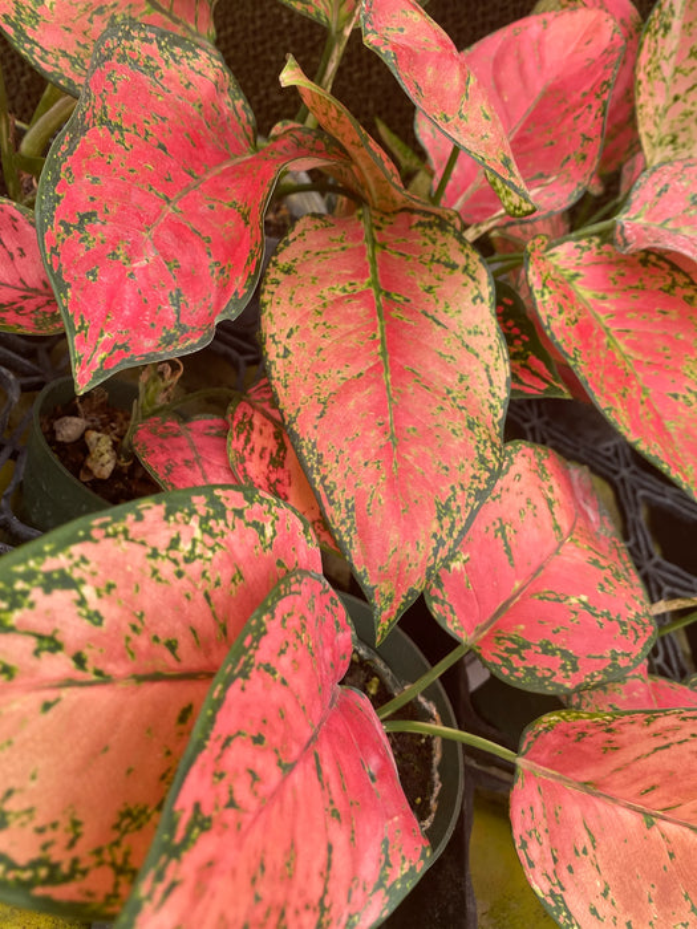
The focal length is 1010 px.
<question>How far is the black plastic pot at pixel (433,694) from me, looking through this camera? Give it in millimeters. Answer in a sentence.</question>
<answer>From the viewpoint of this photo, the black plastic pot at pixel (433,694) is 376 mm away.</answer>
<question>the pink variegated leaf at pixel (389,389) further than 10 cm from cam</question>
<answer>yes</answer>
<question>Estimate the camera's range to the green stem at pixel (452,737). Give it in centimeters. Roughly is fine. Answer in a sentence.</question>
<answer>The green stem at pixel (452,737) sits 33 cm from the camera.</answer>
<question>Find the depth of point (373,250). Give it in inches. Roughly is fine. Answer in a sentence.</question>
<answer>From the lens, point (373,250) is about 13 in away.</answer>
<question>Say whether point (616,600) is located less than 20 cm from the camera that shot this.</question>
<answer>no</answer>
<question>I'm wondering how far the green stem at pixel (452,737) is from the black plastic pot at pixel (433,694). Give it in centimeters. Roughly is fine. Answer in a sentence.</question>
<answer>The black plastic pot at pixel (433,694) and the green stem at pixel (452,737) sit about 5 cm from each other.</answer>
